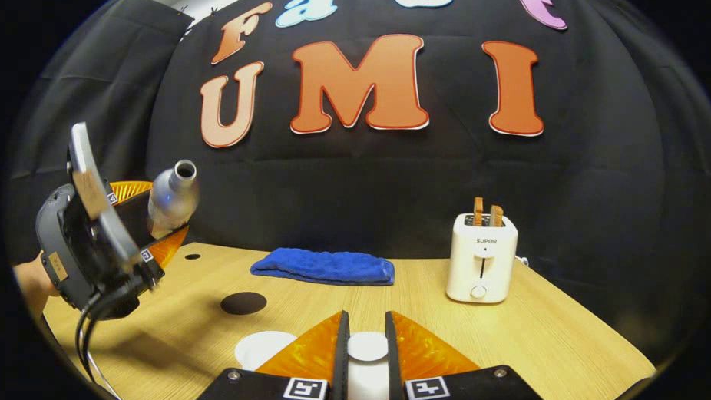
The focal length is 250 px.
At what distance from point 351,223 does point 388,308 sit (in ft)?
1.01

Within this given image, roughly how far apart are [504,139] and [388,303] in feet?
1.64

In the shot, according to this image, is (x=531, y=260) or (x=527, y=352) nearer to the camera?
(x=527, y=352)

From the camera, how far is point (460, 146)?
0.55m

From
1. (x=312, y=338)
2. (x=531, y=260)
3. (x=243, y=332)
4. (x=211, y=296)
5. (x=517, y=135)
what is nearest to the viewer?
(x=312, y=338)

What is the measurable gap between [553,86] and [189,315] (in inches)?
39.71

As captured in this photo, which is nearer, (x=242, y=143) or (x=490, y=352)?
(x=490, y=352)

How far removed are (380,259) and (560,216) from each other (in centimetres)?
50.7

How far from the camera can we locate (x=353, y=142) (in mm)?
624

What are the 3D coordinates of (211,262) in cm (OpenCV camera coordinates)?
(-44.3, 21.4, 63.8)

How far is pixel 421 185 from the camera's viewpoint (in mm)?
597

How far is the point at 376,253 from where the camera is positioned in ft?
2.21

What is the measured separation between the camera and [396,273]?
580 millimetres

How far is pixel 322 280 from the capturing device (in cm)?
53.9

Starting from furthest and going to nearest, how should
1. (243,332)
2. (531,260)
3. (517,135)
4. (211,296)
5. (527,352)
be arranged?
(531,260)
(517,135)
(211,296)
(243,332)
(527,352)

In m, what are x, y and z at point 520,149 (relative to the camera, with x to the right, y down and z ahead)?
(0.402, -0.144, 0.491)

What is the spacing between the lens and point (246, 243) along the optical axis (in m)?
0.77

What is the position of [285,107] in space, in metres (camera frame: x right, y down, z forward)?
(-0.208, -0.311, 0.658)

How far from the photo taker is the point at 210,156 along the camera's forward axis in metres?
0.76

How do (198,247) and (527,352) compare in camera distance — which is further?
(198,247)

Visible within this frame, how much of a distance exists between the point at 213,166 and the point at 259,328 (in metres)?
0.66

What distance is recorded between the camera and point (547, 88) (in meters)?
0.42

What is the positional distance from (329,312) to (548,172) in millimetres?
622
